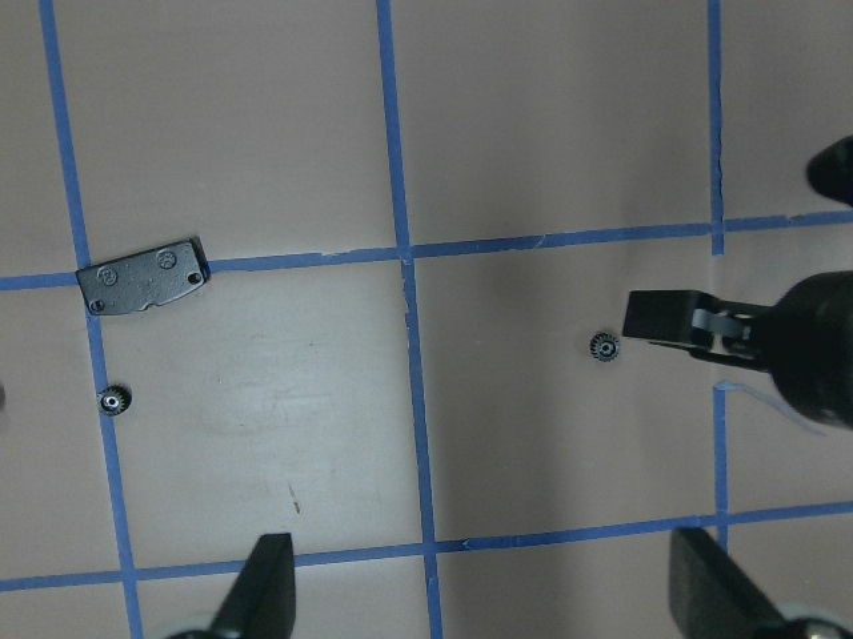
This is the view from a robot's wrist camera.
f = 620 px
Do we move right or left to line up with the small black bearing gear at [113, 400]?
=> Left
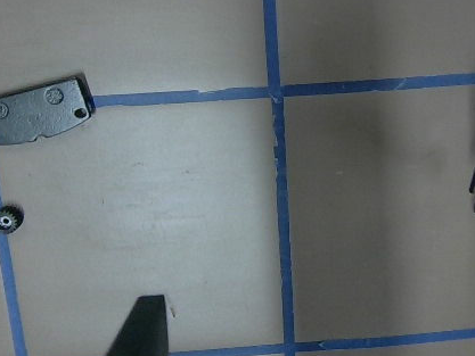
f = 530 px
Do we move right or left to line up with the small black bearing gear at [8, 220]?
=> Left
